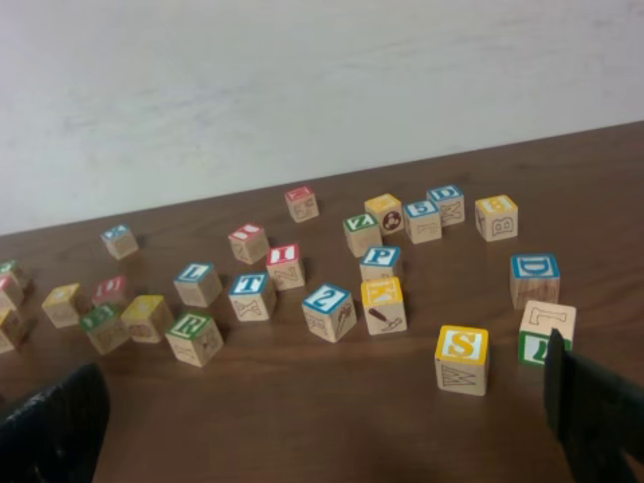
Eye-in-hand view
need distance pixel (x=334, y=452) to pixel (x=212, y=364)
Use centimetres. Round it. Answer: 13
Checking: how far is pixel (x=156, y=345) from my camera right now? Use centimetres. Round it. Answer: 39
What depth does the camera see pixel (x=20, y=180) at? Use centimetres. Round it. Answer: 66
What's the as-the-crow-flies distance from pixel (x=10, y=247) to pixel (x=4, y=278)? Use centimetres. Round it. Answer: 20
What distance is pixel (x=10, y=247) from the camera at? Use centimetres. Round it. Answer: 65
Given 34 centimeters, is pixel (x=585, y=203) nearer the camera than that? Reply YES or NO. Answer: NO.
